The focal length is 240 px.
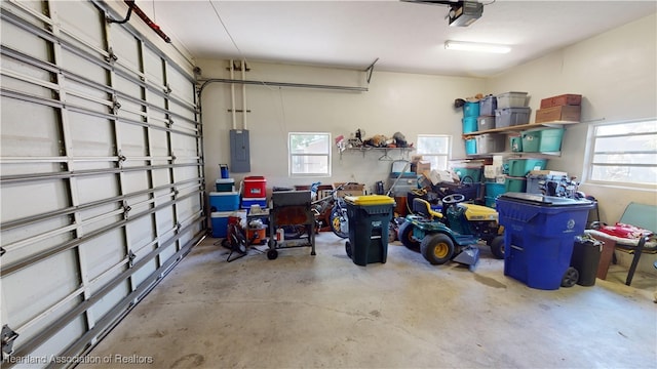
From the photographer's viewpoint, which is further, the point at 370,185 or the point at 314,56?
the point at 370,185

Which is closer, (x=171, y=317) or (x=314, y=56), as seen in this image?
(x=171, y=317)

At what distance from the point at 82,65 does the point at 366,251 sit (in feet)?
11.3

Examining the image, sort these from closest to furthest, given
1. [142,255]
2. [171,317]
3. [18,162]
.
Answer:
[18,162]
[171,317]
[142,255]

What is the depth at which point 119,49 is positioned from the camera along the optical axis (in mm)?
2434

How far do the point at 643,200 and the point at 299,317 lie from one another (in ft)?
15.7

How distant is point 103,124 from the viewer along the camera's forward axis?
7.19ft

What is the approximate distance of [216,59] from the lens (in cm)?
481

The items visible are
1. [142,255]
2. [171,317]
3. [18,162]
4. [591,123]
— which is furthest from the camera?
[591,123]

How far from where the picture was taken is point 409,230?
398 cm

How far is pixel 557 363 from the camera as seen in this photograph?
5.81 ft

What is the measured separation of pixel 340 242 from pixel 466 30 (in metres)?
3.95

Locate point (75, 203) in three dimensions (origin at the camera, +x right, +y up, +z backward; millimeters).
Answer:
(-1885, -142, -1816)

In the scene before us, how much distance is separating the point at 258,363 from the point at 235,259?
2.06 meters

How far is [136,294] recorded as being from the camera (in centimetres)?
249

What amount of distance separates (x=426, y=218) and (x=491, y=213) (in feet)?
2.95

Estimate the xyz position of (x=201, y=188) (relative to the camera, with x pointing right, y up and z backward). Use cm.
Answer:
(-249, -7, -480)

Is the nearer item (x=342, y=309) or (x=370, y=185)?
(x=342, y=309)

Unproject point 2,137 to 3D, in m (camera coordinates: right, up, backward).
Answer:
(-1.84, 0.26, -1.38)

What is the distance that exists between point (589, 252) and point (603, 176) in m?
1.95

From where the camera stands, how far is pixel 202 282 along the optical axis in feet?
9.72

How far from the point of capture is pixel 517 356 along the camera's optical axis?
183 cm

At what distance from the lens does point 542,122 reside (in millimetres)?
4191
